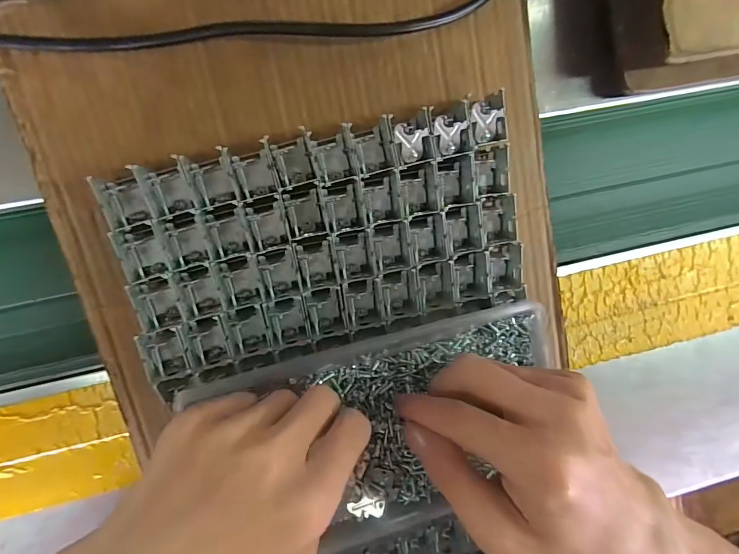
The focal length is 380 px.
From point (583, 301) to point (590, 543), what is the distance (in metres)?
0.19

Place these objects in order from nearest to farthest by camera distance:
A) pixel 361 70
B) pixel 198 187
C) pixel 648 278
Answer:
1. pixel 198 187
2. pixel 361 70
3. pixel 648 278

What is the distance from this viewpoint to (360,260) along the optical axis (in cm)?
24.4

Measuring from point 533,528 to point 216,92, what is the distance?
0.894ft

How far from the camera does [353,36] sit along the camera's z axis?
8.91 inches

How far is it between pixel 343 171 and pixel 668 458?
38.1 centimetres

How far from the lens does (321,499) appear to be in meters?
0.15

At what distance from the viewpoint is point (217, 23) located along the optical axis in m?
0.21

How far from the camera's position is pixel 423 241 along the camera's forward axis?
0.809 ft

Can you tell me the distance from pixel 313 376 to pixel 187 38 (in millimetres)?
207

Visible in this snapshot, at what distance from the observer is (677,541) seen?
0.20 m

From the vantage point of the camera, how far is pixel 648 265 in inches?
12.81

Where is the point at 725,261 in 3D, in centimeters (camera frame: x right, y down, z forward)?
(30.1, -1.4, 33.7)

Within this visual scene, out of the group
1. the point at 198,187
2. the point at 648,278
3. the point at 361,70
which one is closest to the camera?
the point at 198,187

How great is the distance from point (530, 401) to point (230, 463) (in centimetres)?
13.1

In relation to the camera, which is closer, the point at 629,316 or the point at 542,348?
the point at 542,348

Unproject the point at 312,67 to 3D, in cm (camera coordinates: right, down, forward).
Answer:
(-3.5, -12.8, 22.6)

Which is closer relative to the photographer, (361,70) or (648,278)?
(361,70)

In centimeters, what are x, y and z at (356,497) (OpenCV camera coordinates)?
(-0.8, 13.0, 22.9)

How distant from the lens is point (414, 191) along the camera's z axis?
239 millimetres

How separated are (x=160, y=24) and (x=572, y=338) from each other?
0.36m

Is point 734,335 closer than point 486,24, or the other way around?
point 486,24

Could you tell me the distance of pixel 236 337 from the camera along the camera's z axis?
225mm
